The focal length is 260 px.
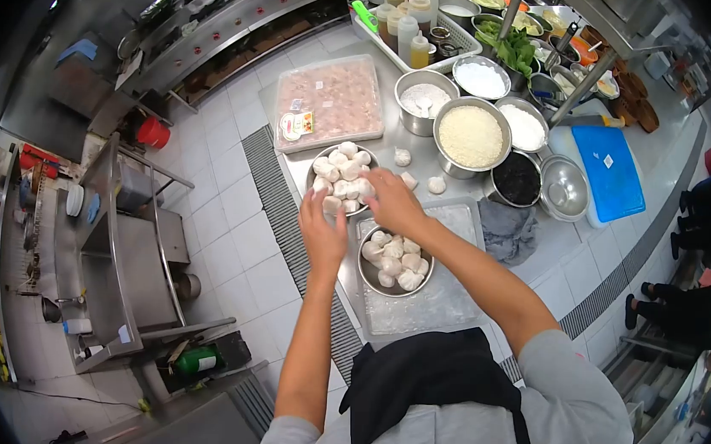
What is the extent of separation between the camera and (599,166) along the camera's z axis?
0.465 m

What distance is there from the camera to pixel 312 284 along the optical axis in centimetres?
42.6

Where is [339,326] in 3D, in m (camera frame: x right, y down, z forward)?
(-0.052, 0.324, 0.765)

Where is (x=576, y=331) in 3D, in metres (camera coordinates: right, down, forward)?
(0.921, 0.443, 0.718)

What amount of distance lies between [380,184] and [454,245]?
6.54 inches

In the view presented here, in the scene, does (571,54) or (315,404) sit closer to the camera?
(315,404)

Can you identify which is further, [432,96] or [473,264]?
[432,96]

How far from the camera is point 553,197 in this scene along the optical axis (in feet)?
1.675

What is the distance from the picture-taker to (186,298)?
135.1 centimetres

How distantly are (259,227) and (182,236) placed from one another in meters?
0.619

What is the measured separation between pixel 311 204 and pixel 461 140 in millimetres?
326

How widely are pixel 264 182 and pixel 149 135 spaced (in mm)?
1268

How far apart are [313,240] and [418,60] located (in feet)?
1.746

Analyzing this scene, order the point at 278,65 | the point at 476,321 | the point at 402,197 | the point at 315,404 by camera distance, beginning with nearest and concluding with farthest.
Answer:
the point at 315,404 → the point at 402,197 → the point at 476,321 → the point at 278,65

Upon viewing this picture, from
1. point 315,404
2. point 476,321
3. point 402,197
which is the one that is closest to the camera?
point 315,404

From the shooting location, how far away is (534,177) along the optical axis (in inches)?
18.61

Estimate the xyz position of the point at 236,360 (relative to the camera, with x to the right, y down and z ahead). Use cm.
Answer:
(-69.8, 79.7, 124.9)

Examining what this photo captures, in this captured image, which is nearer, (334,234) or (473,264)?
(473,264)

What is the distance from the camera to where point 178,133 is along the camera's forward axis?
172.8cm

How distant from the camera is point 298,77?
2.195 feet

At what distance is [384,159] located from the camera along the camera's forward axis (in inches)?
25.04

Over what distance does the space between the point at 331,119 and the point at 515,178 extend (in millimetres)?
466

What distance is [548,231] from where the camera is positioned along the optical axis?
0.521m
